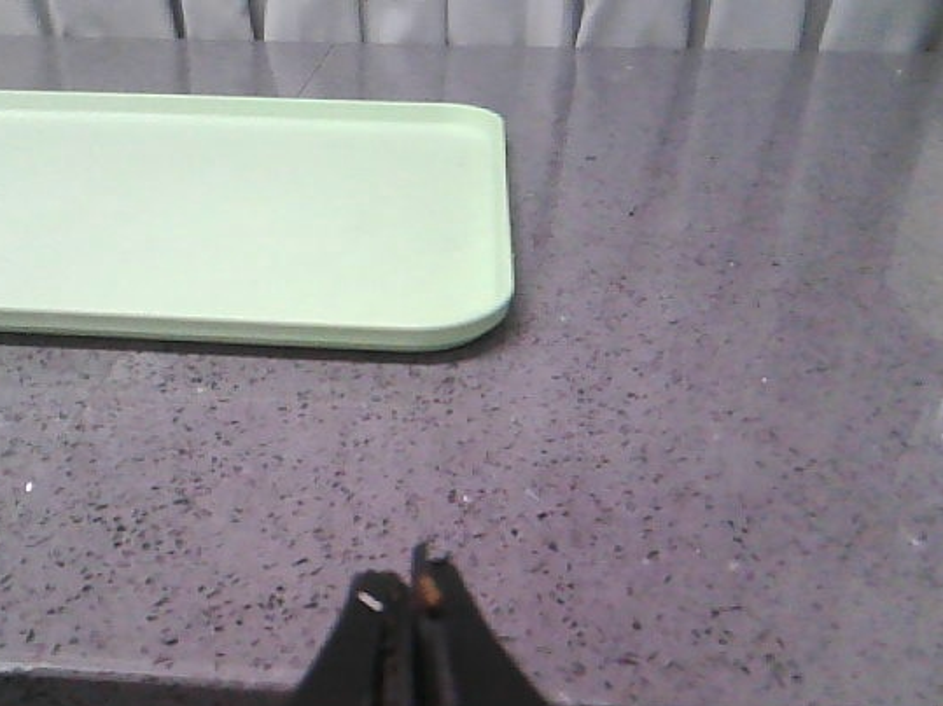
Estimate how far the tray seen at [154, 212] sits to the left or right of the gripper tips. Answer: 0.110 m left.
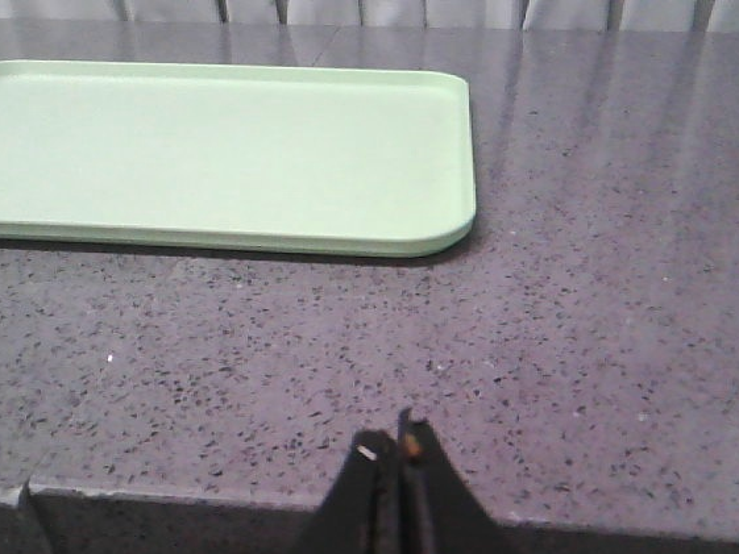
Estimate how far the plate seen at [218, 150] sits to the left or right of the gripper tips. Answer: 0.103 m left.
